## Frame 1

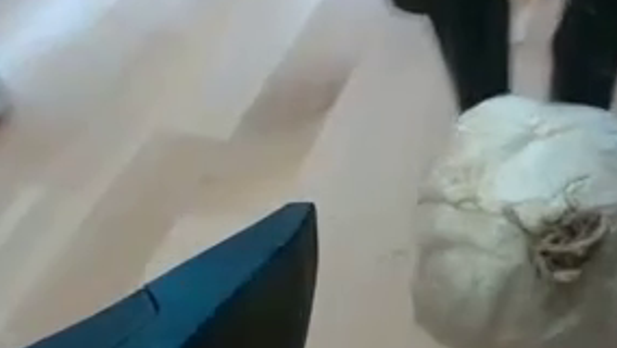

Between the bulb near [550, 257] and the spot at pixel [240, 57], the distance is 38.4 cm.
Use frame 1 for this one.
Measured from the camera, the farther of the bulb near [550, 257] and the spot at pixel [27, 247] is the spot at pixel [27, 247].
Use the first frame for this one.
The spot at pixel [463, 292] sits 8.9 cm from the camera.
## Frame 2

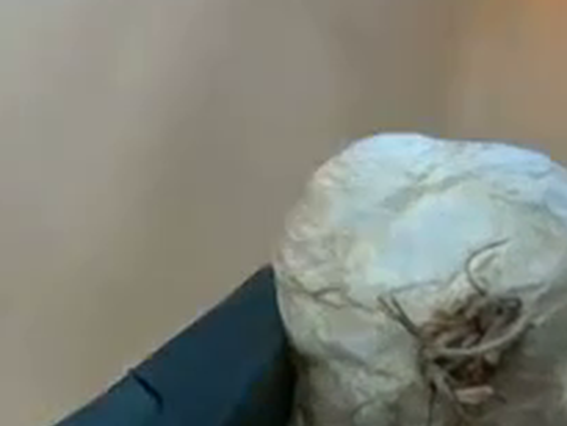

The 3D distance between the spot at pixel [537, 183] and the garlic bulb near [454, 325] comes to 1.8 cm.
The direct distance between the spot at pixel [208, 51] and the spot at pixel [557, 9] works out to 17.0 cm.
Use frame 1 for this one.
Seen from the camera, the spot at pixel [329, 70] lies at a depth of 43.2 cm.
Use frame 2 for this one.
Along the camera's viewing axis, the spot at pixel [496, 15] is 40.7 cm out.
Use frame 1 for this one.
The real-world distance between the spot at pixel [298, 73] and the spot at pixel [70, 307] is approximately 17.9 cm.
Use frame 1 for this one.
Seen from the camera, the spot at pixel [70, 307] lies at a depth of 35.6 cm.
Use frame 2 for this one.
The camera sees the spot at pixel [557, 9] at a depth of 41.5 cm.
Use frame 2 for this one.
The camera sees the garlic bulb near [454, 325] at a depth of 8.4 cm.
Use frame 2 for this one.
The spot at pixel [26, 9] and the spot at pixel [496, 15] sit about 20.7 cm from each other.
